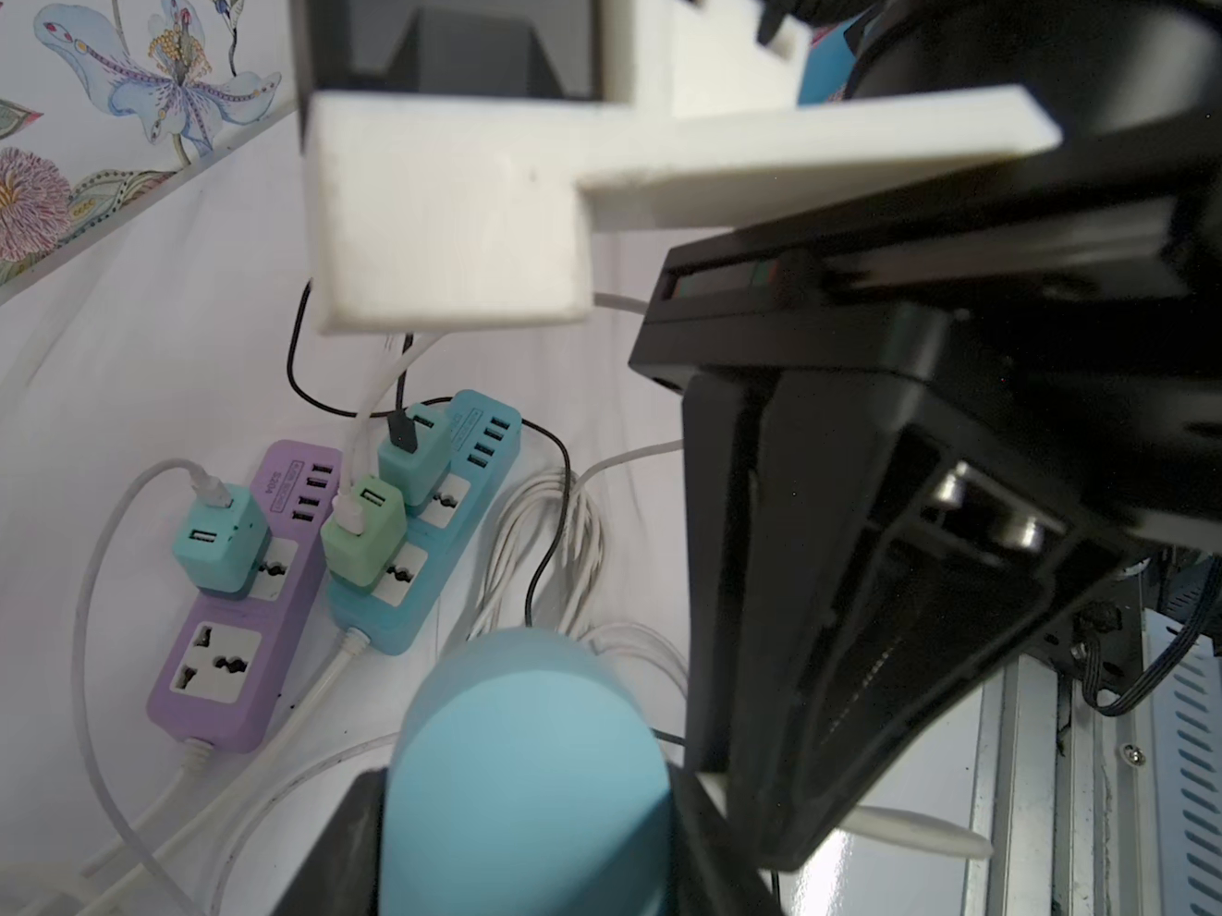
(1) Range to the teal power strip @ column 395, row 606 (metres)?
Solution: Roughly 0.328 metres.
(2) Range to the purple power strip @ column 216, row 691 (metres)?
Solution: Roughly 0.298 metres.
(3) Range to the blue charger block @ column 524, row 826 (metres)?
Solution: Roughly 0.076 metres.
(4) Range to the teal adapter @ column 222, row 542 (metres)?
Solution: Roughly 0.294 metres.
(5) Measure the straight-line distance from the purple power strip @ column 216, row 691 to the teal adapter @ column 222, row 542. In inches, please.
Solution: Roughly 2.7 inches.
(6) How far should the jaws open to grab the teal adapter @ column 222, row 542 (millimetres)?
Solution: Roughly 40 millimetres.
